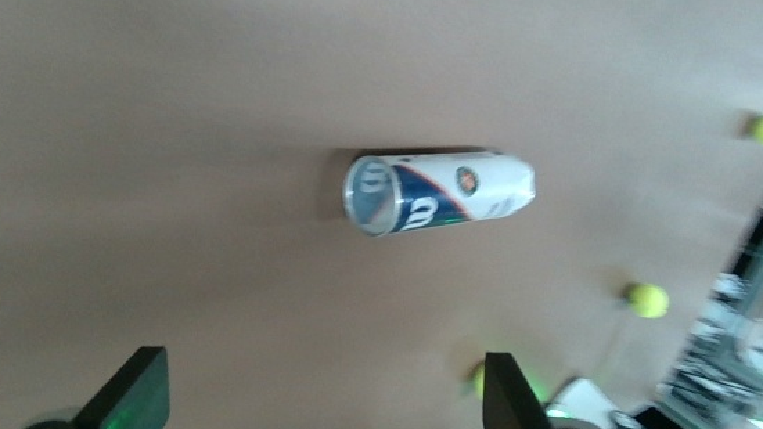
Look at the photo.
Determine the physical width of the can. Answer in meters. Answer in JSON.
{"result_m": 0.07}
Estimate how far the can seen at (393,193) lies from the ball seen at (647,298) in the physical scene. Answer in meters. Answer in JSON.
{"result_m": 0.84}
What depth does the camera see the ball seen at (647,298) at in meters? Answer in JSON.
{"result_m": 1.07}
